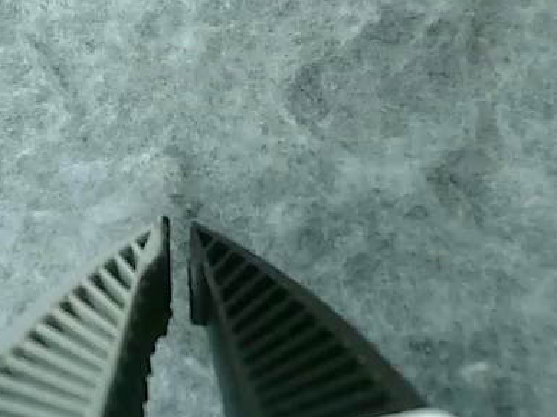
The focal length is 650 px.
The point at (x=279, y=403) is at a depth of 0.090 m.
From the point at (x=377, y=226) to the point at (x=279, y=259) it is 0.023 m.
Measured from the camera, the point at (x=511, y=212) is 0.150 m away.
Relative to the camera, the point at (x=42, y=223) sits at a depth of 0.149 m.
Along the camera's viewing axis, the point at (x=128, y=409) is 0.097 m out.
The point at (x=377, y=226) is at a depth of 0.149 m.
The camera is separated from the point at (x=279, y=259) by 0.148 m.
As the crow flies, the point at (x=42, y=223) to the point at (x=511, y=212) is 0.107 m.
